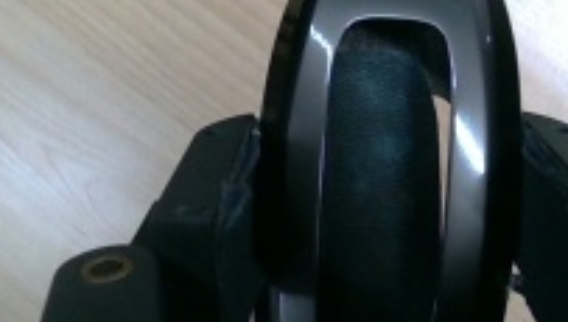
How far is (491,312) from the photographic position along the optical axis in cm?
9.1

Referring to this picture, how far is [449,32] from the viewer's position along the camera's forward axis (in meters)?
0.085

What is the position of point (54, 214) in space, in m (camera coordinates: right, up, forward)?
(-0.121, -0.028, 0.334)

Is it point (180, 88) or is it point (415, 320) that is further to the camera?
point (180, 88)

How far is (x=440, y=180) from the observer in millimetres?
88

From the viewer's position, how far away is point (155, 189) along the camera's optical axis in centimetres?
32.0

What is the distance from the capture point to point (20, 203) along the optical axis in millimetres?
338

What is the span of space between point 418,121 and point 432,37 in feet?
0.041

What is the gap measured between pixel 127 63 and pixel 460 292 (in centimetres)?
25.8

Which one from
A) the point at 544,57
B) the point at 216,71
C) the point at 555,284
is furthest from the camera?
the point at 216,71

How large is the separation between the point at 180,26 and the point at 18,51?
0.296ft

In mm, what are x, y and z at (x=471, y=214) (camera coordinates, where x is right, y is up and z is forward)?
(27, -8, 87)

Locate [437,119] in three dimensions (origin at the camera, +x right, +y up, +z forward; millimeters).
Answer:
(23, 6, 87)

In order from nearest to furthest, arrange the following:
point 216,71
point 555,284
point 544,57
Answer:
point 555,284
point 544,57
point 216,71

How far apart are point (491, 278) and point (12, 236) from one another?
1.012ft

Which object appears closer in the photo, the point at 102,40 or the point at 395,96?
the point at 395,96

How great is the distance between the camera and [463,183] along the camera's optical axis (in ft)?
0.284

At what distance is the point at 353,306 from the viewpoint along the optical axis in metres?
0.094

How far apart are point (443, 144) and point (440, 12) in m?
0.019

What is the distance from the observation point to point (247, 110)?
30.4cm

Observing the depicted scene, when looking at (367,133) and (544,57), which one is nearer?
(367,133)

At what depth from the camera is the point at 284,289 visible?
0.311ft
